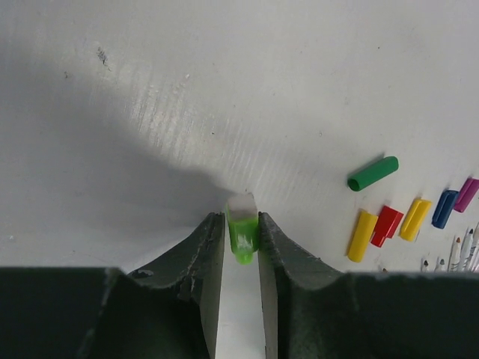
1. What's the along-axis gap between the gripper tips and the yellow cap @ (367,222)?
1.5 in.
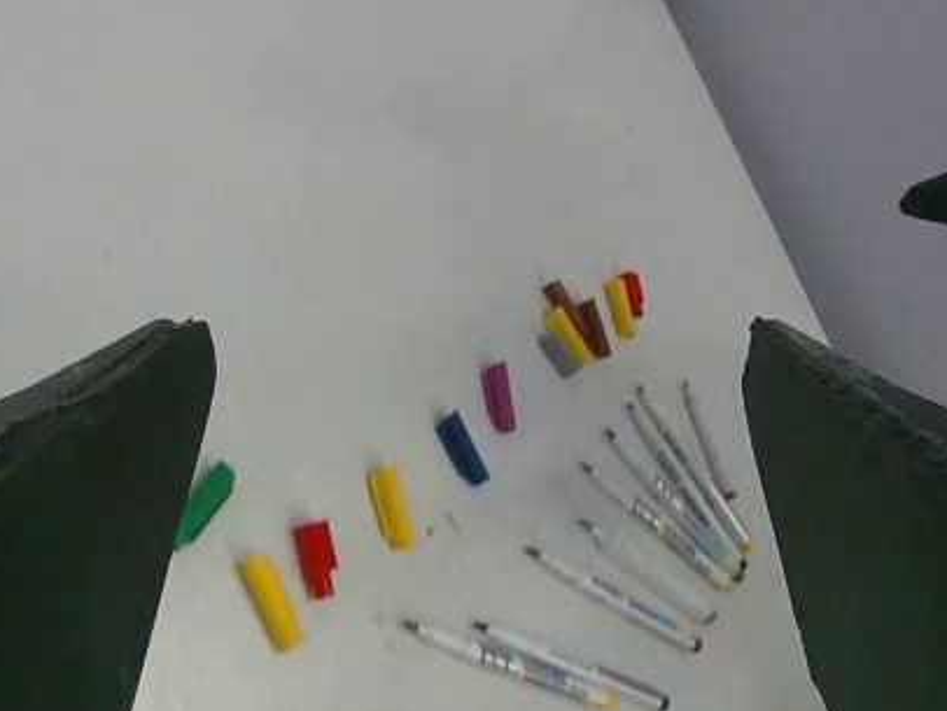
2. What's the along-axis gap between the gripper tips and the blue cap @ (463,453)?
5.6 in.
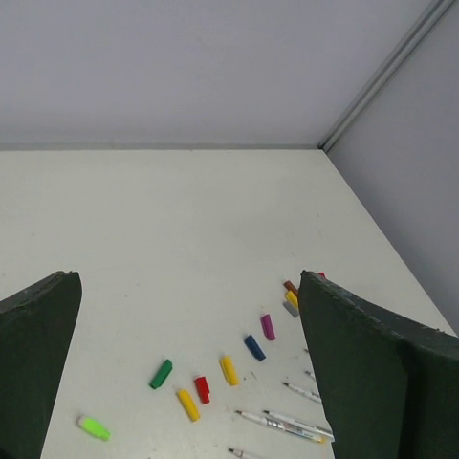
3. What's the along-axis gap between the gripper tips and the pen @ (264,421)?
1.9 in.
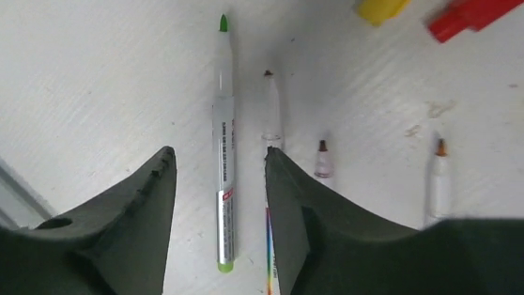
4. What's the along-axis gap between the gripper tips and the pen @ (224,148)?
0.8 in.
